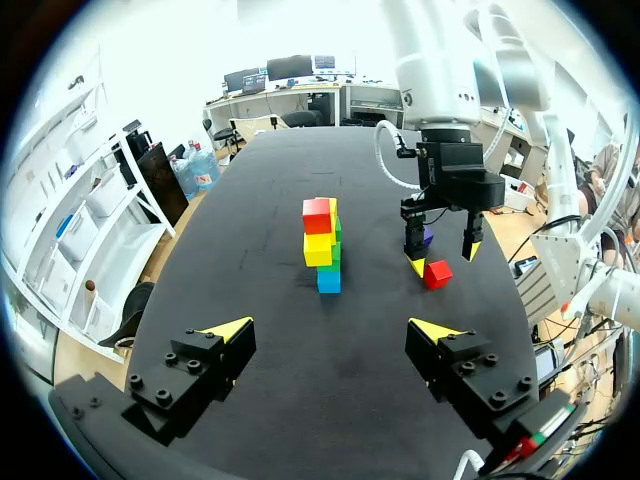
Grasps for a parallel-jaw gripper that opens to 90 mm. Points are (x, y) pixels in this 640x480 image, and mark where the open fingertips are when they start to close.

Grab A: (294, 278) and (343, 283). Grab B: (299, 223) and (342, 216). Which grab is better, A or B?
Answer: B

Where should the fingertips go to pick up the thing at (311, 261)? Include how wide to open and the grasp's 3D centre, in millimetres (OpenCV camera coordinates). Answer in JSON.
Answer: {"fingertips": [[296, 227], [343, 226]], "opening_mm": 57, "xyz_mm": [-12, -21, 253]}

